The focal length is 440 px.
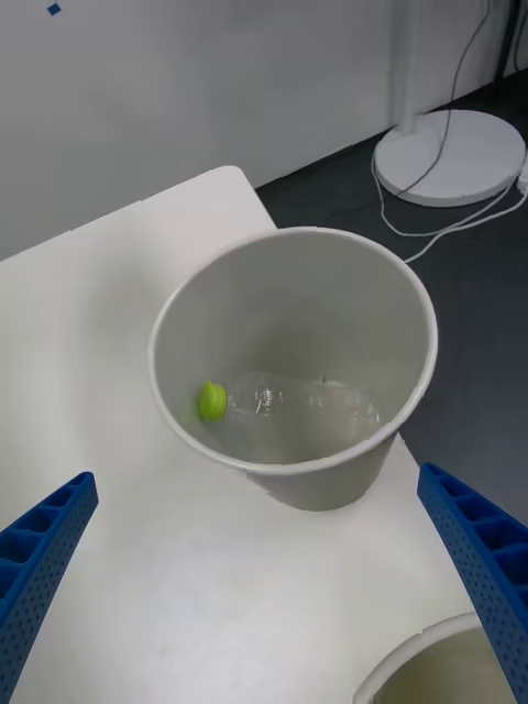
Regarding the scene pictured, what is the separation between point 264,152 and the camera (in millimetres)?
1762

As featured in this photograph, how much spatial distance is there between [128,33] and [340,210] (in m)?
0.928

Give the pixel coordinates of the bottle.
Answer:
(298, 405)

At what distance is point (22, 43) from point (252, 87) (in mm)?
729

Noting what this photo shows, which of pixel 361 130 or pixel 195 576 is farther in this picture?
pixel 361 130

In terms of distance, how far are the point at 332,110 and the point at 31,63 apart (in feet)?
3.578

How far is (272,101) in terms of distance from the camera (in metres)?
1.613

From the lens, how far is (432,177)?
1.659 m

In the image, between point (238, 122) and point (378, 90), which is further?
point (378, 90)

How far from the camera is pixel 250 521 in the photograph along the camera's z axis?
46.8 cm

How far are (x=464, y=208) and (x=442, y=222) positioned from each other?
10.8 cm

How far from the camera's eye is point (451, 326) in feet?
4.406

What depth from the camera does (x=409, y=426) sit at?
1.200 metres

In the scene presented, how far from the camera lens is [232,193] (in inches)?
30.25

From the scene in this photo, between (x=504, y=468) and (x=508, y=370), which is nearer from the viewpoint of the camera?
(x=504, y=468)

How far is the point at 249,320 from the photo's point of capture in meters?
0.426

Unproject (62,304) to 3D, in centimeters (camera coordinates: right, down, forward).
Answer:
(-32.5, -8.6, 71.1)

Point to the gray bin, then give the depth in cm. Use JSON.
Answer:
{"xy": [294, 363], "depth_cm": 50.2}

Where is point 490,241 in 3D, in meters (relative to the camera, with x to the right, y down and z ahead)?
(0.801, -0.398, 1.490)
